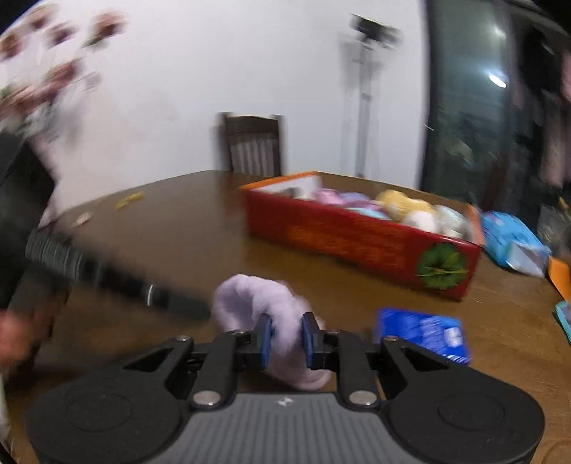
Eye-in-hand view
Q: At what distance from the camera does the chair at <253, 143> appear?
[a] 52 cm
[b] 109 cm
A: b
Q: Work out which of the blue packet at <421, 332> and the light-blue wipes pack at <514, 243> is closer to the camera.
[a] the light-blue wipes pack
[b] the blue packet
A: b
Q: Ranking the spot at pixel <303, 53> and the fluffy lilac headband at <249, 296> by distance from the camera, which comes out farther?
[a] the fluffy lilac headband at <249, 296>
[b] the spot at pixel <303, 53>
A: b
